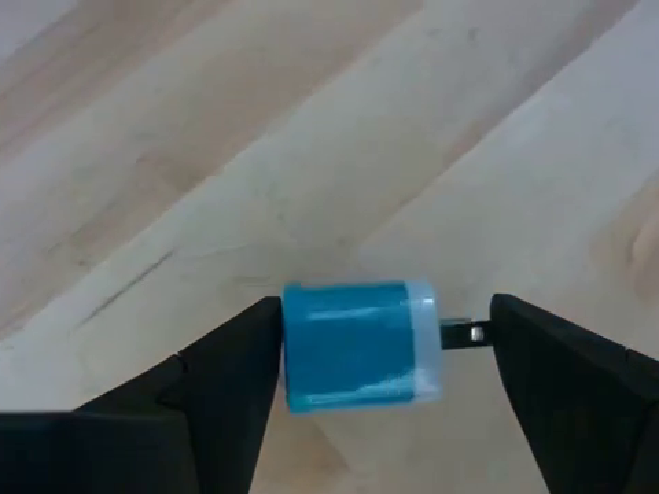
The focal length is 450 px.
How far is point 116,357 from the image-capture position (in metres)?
0.128

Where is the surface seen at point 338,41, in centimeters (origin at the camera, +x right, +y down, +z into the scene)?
(0.3, -6.7, 14.4)

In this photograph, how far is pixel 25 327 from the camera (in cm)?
13.1

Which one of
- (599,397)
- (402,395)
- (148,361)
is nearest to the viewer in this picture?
(599,397)

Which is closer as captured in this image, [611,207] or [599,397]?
[599,397]

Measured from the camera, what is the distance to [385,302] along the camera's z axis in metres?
0.101

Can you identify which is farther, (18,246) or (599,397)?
(18,246)

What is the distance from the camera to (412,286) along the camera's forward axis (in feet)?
0.343

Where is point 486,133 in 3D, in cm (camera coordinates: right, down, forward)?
(4.9, -3.5, 13.6)

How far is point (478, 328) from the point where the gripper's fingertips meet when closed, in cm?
2.1

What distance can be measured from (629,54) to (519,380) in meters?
0.119

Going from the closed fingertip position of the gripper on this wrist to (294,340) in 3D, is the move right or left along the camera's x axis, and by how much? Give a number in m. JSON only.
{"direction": "left", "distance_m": 0.024}

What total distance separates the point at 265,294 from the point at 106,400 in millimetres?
68

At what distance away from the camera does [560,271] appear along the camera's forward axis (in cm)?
12.7

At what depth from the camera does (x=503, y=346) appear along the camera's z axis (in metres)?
0.098

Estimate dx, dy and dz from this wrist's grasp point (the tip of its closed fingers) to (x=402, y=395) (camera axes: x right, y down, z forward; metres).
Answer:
(0.000, 0.016, -0.009)

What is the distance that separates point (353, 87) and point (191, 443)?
114mm

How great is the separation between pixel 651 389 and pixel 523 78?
109 millimetres

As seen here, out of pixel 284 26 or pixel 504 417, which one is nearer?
pixel 504 417

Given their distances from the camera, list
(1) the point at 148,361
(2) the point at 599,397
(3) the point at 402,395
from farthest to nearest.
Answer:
1. (1) the point at 148,361
2. (3) the point at 402,395
3. (2) the point at 599,397

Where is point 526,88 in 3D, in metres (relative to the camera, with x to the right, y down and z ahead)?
(0.063, -0.051, 0.139)

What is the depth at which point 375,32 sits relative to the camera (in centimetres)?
14.4

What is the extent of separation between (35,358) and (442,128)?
0.446 feet

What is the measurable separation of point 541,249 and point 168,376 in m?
0.107

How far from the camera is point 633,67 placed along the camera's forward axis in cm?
13.9

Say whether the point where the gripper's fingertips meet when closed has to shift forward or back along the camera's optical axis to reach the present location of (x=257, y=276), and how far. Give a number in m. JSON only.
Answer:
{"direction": "forward", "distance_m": 0.022}

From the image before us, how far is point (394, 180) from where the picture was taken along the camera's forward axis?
13.5 centimetres
